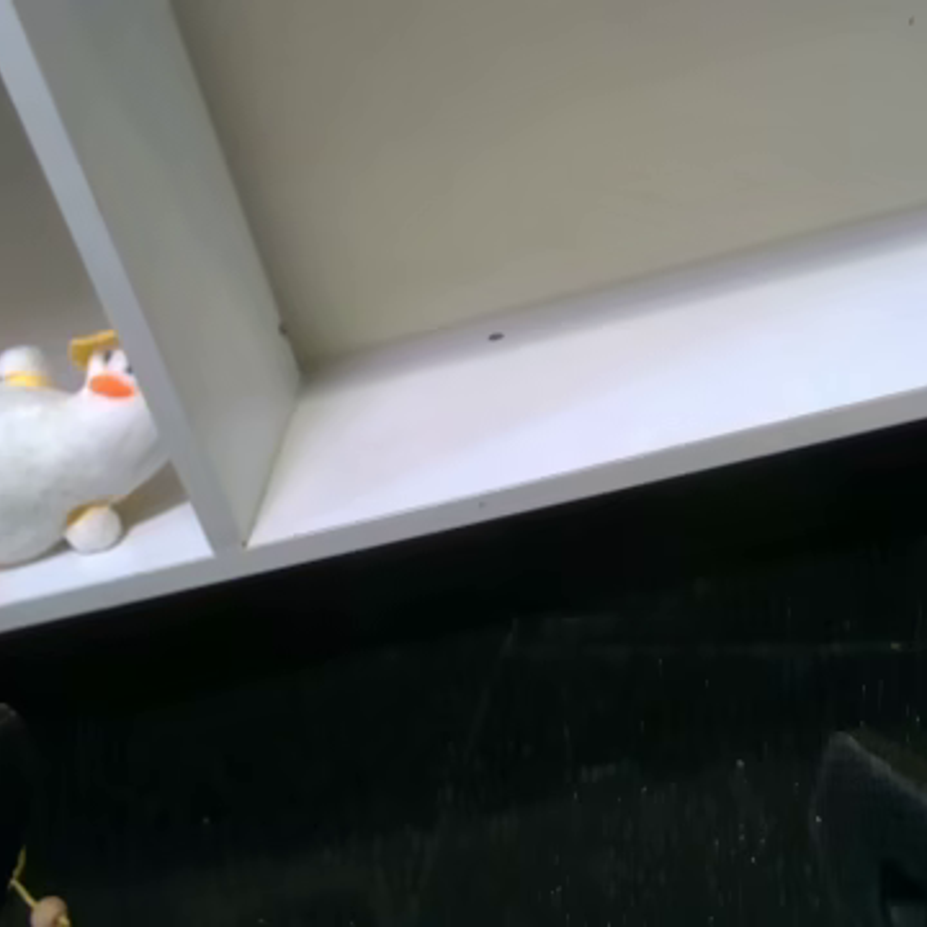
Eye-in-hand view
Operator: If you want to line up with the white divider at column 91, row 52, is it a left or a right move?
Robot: left
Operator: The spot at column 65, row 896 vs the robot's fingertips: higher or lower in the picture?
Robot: lower
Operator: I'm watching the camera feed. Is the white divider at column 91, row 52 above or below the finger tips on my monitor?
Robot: above
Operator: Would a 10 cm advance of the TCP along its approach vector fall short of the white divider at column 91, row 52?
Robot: yes
